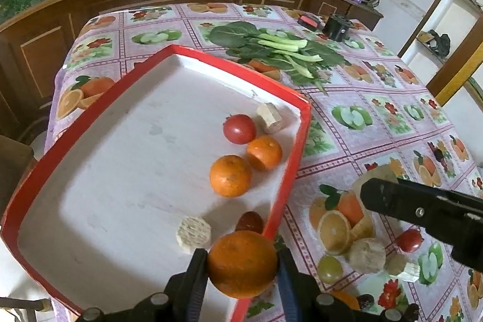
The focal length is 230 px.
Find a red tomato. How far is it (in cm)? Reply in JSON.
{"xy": [239, 129], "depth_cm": 21.0}
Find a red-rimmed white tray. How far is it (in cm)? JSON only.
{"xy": [92, 221], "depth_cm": 16.3}
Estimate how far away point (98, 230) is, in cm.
16.1
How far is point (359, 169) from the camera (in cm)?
26.5
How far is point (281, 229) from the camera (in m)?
0.211
